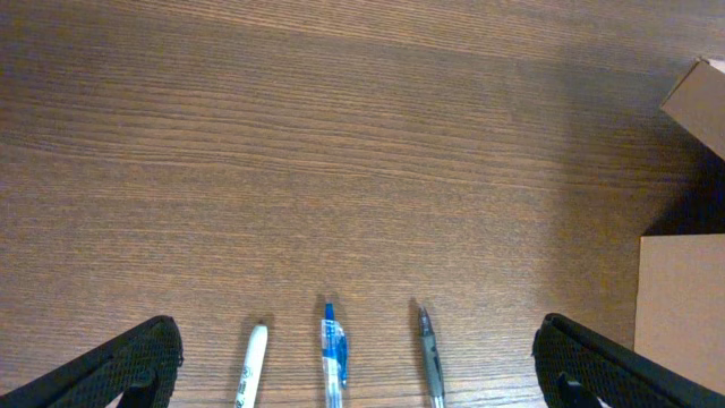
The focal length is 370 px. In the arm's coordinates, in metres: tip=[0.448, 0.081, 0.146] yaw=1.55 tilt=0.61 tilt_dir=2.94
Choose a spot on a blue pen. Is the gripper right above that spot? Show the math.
Blue pen: at (333, 334)
Where the gripper would land: (332, 287)
Gap right in the image ≈ 0.001 m
Gap up in the image ≈ -0.029 m
Image right, in the arm's axes = (cos(yaw), sin(yaw)) = (cos(1.55), sin(1.55)) = (0.021, 1.000)
Image up, in the arm's axes = (-sin(yaw), cos(yaw)) = (-1.000, 0.021)
Move = gap right * image right + gap up * image up = 0.001 * (0.021, 1.000) + (-0.029) * (-1.000, 0.021) = (0.029, 0.000) m
New position = tip + move = (0.448, 0.081) + (0.029, 0.000) = (0.477, 0.081) m
Distance to move = sqrt(0.029^2 + 0.000^2) = 0.029 m
Lined up (within 0.02 m)? 0.029 >= 0.02, so no
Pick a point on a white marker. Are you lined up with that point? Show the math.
White marker: at (257, 339)
Where the gripper would land: (332, 287)
Gap right in the image ≈ -0.047 m
Gap up in the image ≈ -0.032 m
Image right, in the arm's axes = (cos(yaw), sin(yaw)) = (cos(1.55), sin(1.55)) = (0.021, 1.000)
Image up, in the arm's axes = (-sin(yaw), cos(yaw)) = (-1.000, 0.021)
Move = gap right * image right + gap up * image up = -0.047 * (0.021, 1.000) + (-0.032) * (-1.000, 0.021) = (0.031, -0.048) m
New position = tip + move = (0.448, 0.081) + (0.031, -0.048) = (0.479, 0.033) m
Distance to move = sqrt(0.031^2 + (-0.048)^2) = 0.057 m
Lined up (within 0.02 m)? 0.057 >= 0.02, so no
